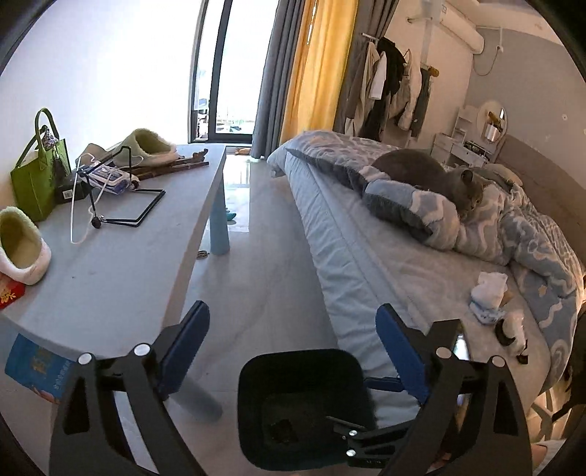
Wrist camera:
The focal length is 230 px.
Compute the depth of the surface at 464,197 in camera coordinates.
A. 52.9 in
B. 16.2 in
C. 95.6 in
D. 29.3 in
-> B
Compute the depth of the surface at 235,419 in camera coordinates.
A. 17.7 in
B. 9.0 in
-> A
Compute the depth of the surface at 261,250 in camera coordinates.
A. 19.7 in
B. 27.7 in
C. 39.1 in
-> C
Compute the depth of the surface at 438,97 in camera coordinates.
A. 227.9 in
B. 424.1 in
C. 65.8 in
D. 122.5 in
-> C
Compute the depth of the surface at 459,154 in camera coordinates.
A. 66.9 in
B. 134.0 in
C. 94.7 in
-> A
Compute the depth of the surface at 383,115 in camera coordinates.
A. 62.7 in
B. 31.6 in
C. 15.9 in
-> A
